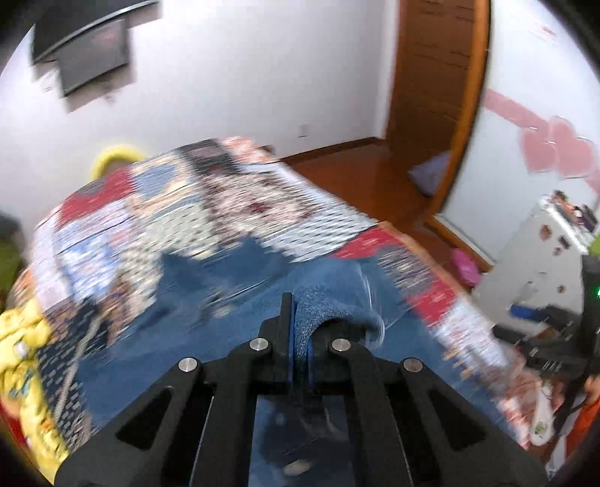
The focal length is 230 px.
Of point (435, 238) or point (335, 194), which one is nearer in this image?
point (435, 238)

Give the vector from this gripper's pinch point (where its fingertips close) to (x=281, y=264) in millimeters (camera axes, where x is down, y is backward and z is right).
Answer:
(-3, -189, -27)

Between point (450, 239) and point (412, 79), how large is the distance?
1.31 m

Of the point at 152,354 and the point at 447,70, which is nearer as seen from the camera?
the point at 152,354

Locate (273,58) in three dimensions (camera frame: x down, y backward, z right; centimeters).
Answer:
(-109.6, -104.7, -16.3)

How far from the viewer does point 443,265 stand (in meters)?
1.03

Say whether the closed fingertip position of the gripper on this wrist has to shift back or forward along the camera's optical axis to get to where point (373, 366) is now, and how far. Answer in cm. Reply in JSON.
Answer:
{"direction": "back", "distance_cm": 6.4}

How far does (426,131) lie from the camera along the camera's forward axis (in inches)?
59.11

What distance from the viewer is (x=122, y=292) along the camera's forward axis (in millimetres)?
312

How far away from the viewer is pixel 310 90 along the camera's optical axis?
4.409 feet

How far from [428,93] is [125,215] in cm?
197.4

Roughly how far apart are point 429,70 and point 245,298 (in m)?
1.94

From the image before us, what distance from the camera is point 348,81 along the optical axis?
56.81 inches

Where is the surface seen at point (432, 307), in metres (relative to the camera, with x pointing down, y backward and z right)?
(0.094, -0.283, 0.190)

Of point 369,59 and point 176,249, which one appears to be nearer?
point 176,249

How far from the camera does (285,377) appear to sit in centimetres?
6.8

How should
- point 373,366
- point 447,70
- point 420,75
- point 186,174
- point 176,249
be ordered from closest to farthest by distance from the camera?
point 373,366 < point 176,249 < point 186,174 < point 447,70 < point 420,75

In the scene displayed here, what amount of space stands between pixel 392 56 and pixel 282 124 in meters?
1.18

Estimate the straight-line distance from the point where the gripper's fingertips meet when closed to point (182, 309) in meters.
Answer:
0.18

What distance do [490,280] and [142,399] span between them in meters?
1.06

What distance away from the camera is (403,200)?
4.607 feet

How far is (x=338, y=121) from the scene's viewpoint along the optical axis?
1.67 m

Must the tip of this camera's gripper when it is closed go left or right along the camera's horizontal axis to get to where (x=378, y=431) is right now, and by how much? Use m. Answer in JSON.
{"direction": "right", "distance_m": 0.020}

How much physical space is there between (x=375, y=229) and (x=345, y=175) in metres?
1.26

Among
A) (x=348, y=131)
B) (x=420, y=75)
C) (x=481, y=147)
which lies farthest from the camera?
(x=348, y=131)

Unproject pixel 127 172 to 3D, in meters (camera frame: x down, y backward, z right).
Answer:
(-0.182, -0.460, -0.454)

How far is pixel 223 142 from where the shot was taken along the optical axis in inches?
24.87
